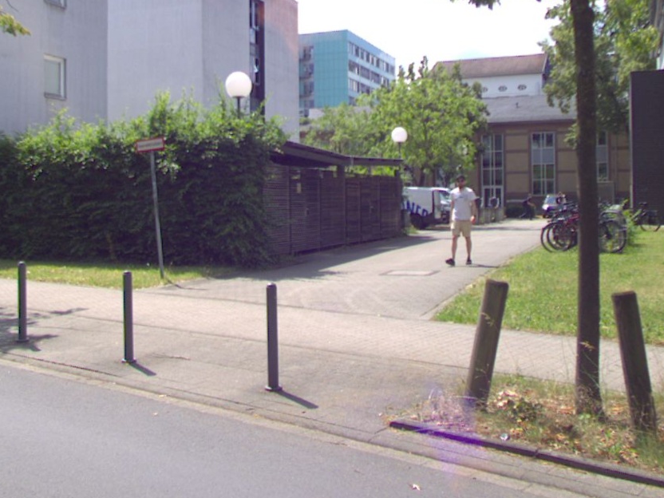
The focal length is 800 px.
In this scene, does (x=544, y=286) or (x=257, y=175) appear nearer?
(x=544, y=286)

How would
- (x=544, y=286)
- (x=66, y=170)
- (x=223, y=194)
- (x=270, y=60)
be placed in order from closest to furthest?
(x=544, y=286) → (x=223, y=194) → (x=66, y=170) → (x=270, y=60)

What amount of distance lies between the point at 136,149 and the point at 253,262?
131 inches

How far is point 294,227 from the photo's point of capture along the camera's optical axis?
62.1 ft

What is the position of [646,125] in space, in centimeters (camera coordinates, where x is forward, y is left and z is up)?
(3638, -1405, 542)

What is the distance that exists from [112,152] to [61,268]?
263cm

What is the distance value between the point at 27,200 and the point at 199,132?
4.86 meters

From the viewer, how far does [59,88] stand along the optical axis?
1200 inches

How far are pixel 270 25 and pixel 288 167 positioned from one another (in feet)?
114

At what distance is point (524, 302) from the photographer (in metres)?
10.5

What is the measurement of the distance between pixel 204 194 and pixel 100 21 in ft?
65.5

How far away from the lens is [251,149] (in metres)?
15.8

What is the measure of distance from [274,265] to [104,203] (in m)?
3.93

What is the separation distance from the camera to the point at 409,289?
40.0 ft

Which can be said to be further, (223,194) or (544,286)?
(223,194)

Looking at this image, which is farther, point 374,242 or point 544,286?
point 374,242

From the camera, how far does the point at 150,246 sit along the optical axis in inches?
647

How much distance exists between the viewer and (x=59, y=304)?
10807mm

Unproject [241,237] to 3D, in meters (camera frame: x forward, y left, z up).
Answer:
(15.90, 1.83, 0.23)

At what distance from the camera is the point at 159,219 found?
16376mm

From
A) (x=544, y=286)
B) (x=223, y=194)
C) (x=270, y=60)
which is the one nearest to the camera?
(x=544, y=286)

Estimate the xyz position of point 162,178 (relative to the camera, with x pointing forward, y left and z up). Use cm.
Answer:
(1569, 341, 138)

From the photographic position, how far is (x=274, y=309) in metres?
10.2
